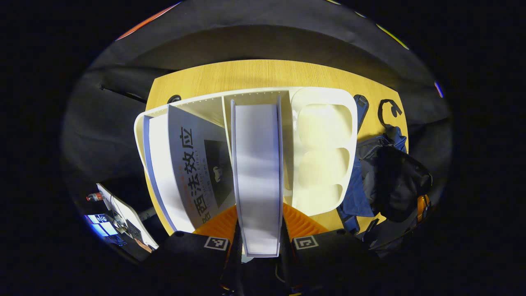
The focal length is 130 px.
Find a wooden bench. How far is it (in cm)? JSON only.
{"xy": [263, 74], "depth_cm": 32.1}
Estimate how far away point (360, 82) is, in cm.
31.0
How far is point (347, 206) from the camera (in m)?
0.31
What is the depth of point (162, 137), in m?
0.09
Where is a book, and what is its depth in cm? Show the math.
Location: (258, 172)
Endpoints: (233, 178), (282, 176)
Size in the image = sqrt((282 - 233)^2 + (178 - 176)^2) = 49 px
True size ≈ 3.9 cm
Depth = focal length * true size / size in the image = 130 * 3.9 / 49 = 10.3 cm
